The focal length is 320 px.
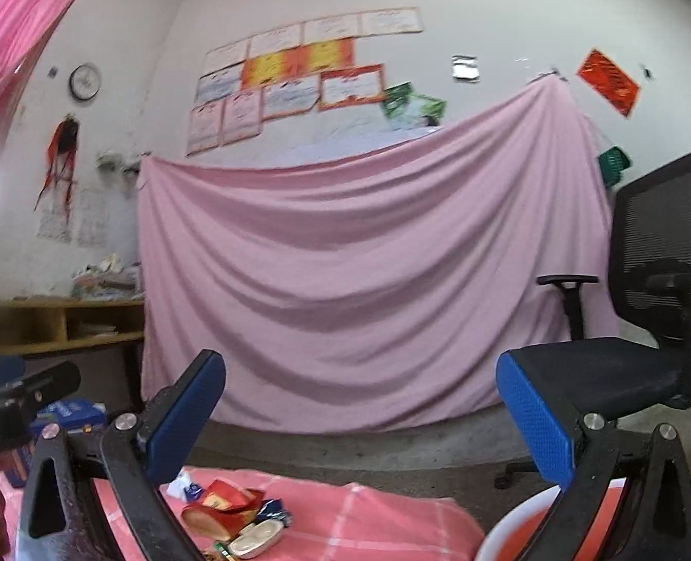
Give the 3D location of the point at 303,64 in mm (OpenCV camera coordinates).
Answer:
(-196, -956, 1157)

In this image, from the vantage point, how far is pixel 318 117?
1.131 metres

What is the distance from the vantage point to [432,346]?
96.8cm

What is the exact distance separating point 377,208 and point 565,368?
2.444ft

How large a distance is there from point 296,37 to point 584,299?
65.18 inches

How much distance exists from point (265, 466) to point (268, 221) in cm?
98.4

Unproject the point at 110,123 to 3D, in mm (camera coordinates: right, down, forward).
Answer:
(-1242, -791, 1146)

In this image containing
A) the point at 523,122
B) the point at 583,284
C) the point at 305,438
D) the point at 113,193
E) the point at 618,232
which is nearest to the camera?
the point at 618,232

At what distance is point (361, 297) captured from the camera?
3.293ft

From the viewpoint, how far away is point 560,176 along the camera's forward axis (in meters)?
0.882

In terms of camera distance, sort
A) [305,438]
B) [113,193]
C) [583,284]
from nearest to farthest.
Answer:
[583,284], [305,438], [113,193]

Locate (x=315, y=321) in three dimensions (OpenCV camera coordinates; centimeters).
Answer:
(-10.0, 13.6, 104.0)

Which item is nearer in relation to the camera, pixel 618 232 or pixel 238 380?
pixel 618 232

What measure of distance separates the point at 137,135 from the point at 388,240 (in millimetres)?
1521

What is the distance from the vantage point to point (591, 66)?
2.855ft

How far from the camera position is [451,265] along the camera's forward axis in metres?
0.969

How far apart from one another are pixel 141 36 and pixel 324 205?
5.729 feet

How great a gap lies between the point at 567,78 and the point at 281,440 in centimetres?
198.5

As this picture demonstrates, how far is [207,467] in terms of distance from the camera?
3.497 ft

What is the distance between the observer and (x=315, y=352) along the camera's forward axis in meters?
1.033

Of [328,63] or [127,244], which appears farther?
[127,244]

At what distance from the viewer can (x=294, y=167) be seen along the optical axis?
1.080 metres

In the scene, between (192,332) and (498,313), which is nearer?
(498,313)
